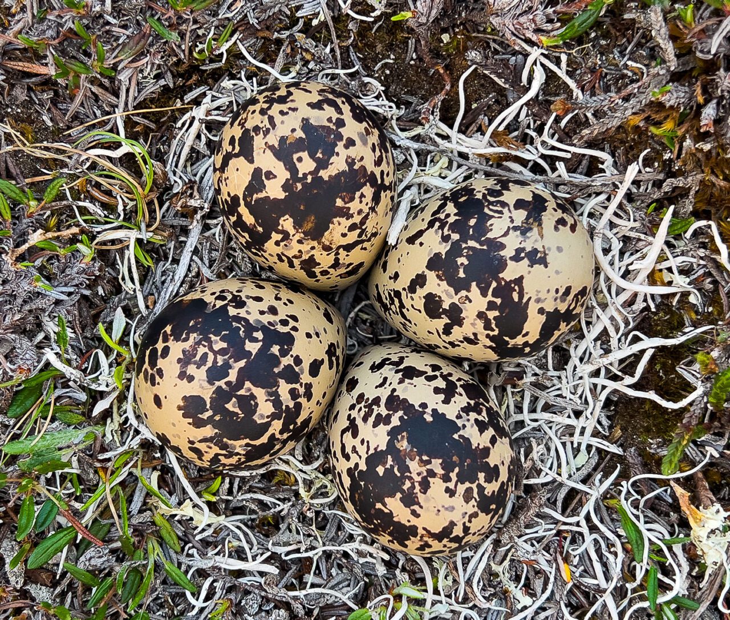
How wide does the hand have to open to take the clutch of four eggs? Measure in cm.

9.0 cm

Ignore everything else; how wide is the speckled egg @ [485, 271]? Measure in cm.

3.4 cm

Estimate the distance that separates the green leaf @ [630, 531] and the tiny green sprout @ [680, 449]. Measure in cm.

1.9 cm

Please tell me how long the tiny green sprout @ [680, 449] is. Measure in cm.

1.2 cm

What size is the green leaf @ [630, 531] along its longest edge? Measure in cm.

1.3 cm

